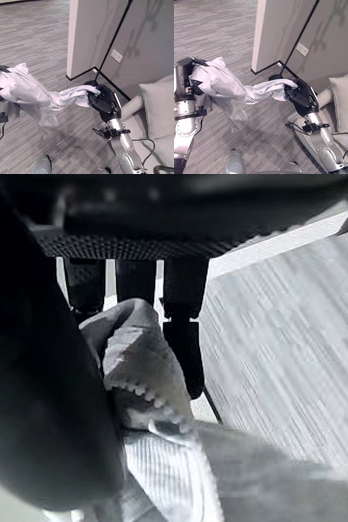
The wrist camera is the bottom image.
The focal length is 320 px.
**Question:** Given the spot at (130,237) and the spot at (248,480), return the one farther from the camera.
**Answer:** The spot at (248,480) is further away.

**Question:** Given the spot at (150,405) and the spot at (312,183), return the one farther from the camera.
**Answer:** The spot at (150,405) is further away.

**Question:** Work out how far the spot at (66,439) is from the camera's viewpoint. (in meters)
**Answer:** Around 0.064 meters.

**Question:** How far is the spot at (96,251) from where the picture was taken, in meters?
**Answer:** The depth is 0.076 meters.

